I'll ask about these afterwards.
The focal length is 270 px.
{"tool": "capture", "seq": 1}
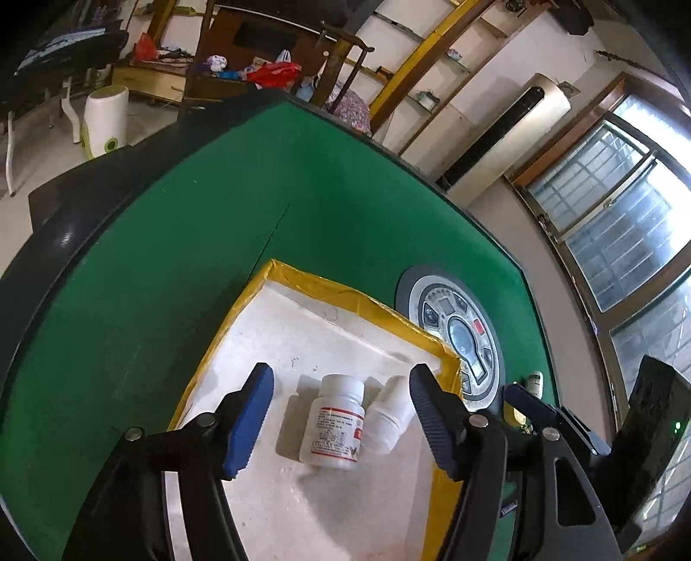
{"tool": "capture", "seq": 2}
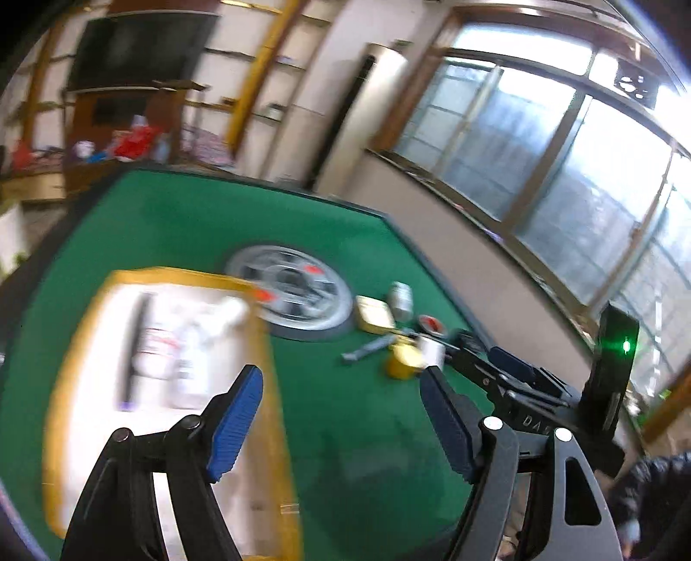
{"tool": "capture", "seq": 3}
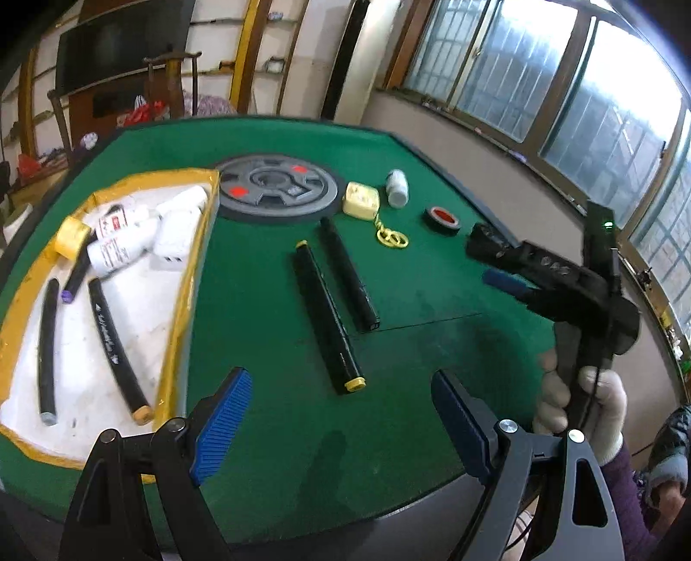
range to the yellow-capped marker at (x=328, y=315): 8.1 inches
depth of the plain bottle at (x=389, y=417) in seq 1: 6.4 inches
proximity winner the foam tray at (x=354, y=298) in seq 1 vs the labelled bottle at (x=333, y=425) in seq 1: the labelled bottle
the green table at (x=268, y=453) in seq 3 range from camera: 5.4 inches
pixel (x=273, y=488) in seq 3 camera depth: 4.9 inches
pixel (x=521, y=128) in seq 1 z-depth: 47.2 inches
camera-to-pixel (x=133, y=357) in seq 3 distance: 5.6 inches
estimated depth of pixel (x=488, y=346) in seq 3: 9.6 inches
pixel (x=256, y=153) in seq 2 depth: 75.0 inches
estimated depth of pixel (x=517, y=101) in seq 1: 43.8 inches
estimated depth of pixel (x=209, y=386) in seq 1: 5.4 inches
